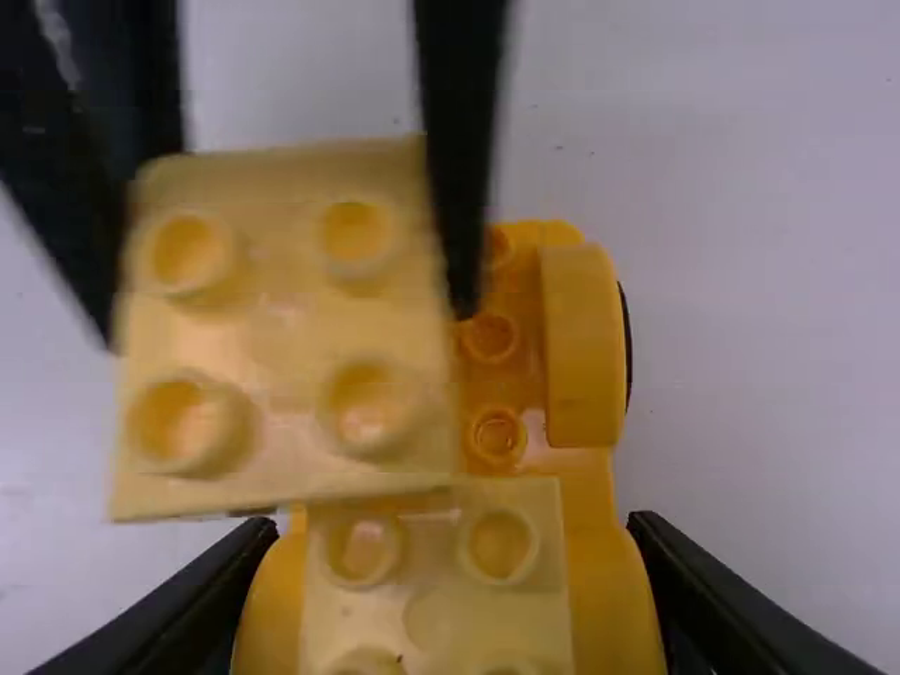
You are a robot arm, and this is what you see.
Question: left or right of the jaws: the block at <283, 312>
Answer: Pretty sure it's left.

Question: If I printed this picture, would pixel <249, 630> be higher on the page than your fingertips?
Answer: No.

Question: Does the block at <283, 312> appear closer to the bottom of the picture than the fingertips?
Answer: No.

